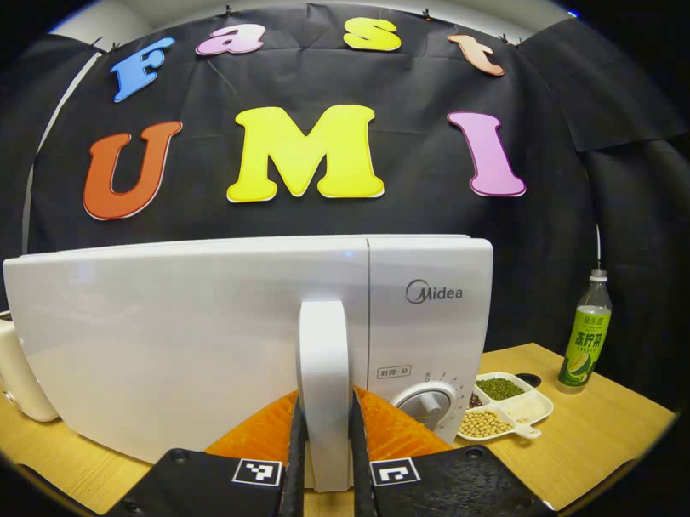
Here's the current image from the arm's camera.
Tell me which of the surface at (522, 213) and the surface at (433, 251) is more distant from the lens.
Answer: That's the surface at (522, 213).
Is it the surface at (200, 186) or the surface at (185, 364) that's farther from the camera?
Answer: It would be the surface at (200, 186).
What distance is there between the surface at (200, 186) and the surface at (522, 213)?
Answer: Approximately 73.9 cm.
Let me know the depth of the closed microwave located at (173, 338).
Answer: The camera is 10.9 cm from the closed microwave located at (173, 338).
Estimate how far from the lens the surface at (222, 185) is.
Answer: The surface at (222, 185) sits about 51.3 cm away.
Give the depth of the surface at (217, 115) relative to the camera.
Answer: Its depth is about 51.6 cm.
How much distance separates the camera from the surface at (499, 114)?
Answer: Approximately 56.3 cm.
